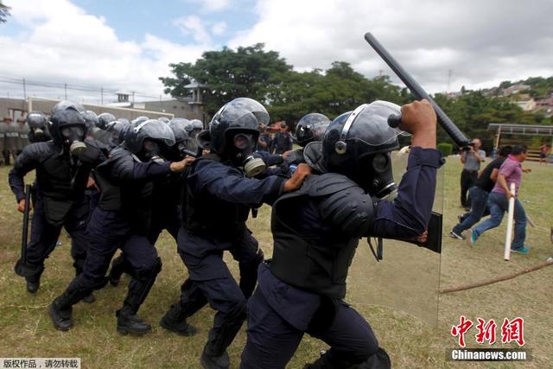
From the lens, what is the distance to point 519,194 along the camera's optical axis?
13398 mm

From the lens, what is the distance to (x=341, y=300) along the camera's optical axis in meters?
2.24

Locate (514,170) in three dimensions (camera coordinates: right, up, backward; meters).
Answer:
(3.99, 0.23, -6.33)

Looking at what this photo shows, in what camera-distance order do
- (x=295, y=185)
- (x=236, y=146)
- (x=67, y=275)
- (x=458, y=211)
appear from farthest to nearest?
(x=458, y=211)
(x=67, y=275)
(x=236, y=146)
(x=295, y=185)

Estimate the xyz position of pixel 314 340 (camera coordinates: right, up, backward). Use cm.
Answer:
(36, -151, -364)

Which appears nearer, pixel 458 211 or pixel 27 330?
pixel 27 330

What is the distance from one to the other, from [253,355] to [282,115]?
35.3 m

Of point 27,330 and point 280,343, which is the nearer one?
point 280,343

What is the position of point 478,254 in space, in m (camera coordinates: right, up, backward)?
(3.50, -1.21, -6.55)

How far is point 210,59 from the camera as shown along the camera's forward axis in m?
42.7

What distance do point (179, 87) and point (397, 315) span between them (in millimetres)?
46132

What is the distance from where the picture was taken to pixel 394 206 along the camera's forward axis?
1.65 m

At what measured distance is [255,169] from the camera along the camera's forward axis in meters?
2.34

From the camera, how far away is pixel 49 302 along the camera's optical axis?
13.7ft

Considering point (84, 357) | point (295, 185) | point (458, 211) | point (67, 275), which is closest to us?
point (295, 185)

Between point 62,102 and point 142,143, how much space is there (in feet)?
6.10

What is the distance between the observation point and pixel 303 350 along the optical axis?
136 inches

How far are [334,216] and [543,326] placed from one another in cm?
392

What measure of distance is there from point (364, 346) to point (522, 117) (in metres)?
55.3

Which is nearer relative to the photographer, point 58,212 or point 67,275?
point 58,212

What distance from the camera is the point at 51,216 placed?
4.10 meters

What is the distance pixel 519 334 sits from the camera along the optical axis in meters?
3.95

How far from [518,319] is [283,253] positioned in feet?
12.0
